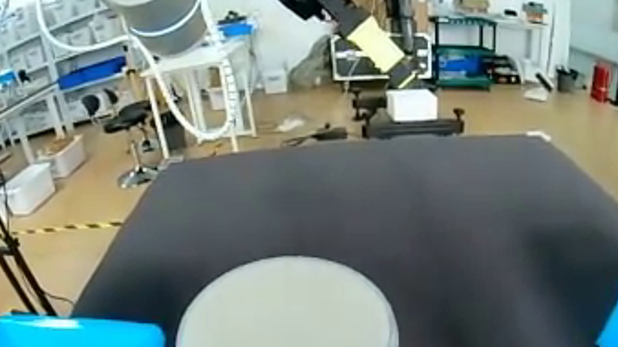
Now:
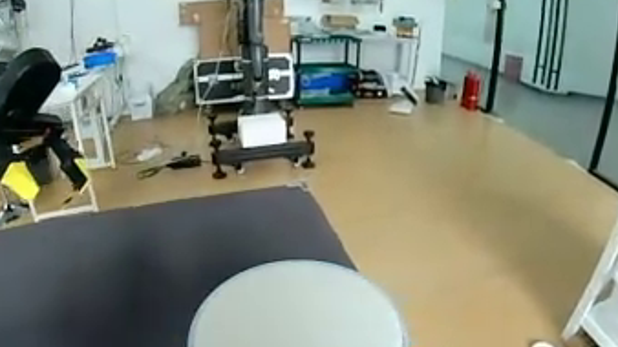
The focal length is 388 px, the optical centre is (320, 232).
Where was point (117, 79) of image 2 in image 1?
[250, 52]
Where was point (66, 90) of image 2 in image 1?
[208, 52]
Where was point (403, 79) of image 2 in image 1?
[535, 66]
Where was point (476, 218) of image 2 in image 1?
out of view
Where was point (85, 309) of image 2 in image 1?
[372, 233]
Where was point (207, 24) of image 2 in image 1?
hidden
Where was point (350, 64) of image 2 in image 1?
[485, 48]
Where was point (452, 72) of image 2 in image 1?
[579, 61]
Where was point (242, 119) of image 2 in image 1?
[392, 94]
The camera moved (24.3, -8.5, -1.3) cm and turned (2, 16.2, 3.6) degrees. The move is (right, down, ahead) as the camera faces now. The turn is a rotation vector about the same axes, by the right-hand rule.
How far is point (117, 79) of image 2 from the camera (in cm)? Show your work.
Same point in image 1: (250, 52)
Lens distortion: too large to triangulate
Depth ≈ 340.8 cm
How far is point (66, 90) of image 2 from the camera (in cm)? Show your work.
Same point in image 1: (208, 52)
Lens distortion: too large to triangulate
Depth ≈ 175.2 cm
